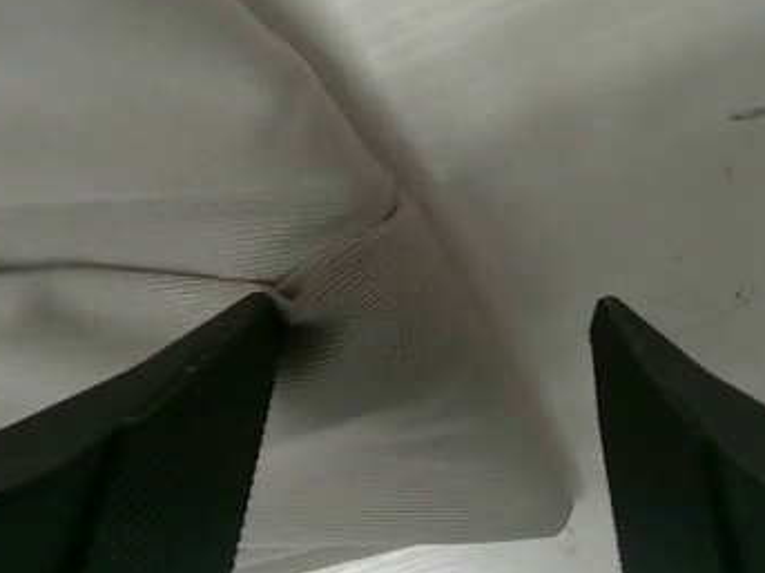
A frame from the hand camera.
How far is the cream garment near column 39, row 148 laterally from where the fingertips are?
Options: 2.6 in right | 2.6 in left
2.6 in left

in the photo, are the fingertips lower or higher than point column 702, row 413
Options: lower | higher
higher

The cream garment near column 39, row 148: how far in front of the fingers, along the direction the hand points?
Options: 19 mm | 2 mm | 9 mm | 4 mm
19 mm

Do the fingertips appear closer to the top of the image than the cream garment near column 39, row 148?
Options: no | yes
no

